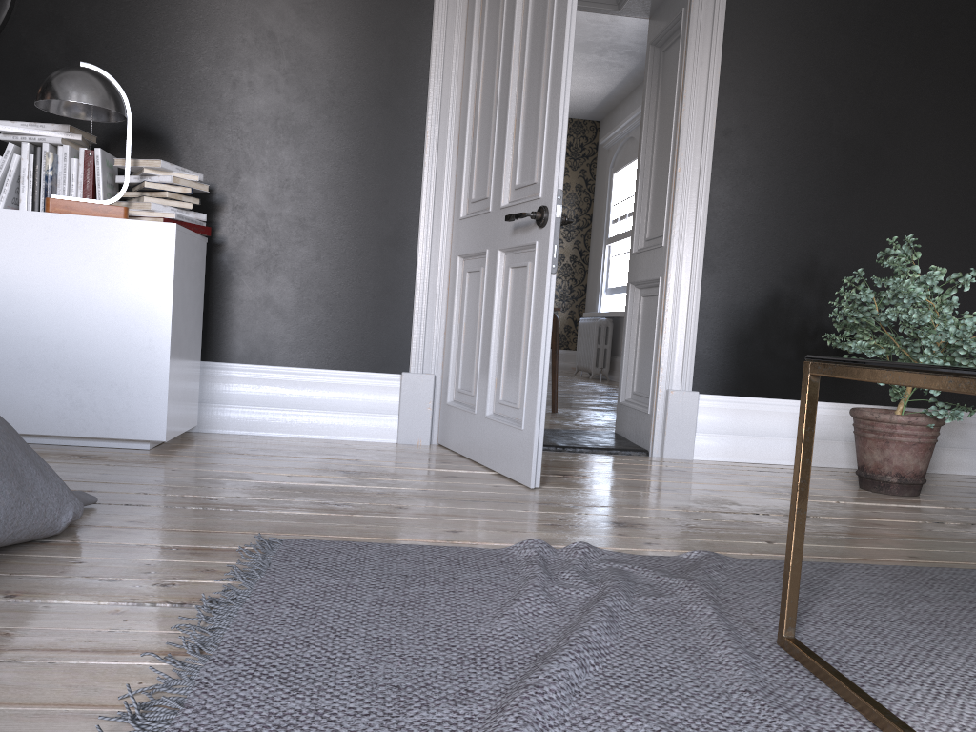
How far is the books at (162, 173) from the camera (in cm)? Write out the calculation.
Edge pixels: (131, 170), (202, 177)
Physical size ≈ 30.8 cm
Size in pixels = √((202 − 131)² + (177 − 170)²) = 71 px
Focal length ≈ 850 px
Depth = focal length × physical size / size in pixels = 850 × 30.8 / 71 = 368.7 cm
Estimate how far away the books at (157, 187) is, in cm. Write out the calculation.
Edge pixels: (130, 184), (191, 189)
Physical size ≈ 26.1 cm
Size in pixels = √((191 − 130)² + (189 − 184)²) = 61 px
Depth = focal length × physical size / size in pixels = 850 × 26.1 / 61 = 363.7 cm
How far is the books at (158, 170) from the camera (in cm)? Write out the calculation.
Edge pixels: (114, 164), (202, 174)
Physical size ≈ 37.6 cm
Size in pixels = √((202 − 114)² + (174 − 164)²) = 89 px
Depth = focal length × physical size / size in pixels = 850 × 37.6 / 89 = 359.1 cm
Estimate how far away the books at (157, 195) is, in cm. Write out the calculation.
Edge pixels: (126, 192), (199, 199)
Physical size ≈ 31.4 cm
Size in pixels = √((199 − 126)² + (199 − 192)²) = 73 px
Depth = focal length × physical size / size in pixels = 850 × 31.4 / 73 = 365.6 cm
